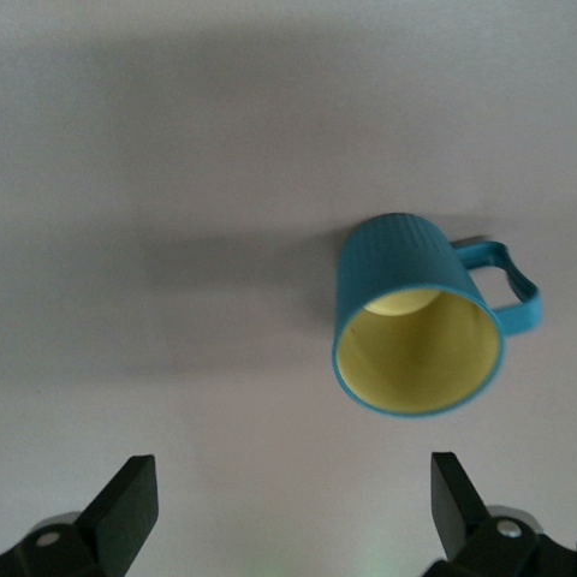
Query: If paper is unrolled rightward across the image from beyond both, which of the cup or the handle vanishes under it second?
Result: the handle
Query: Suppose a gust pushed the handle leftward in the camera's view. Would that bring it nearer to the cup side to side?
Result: yes
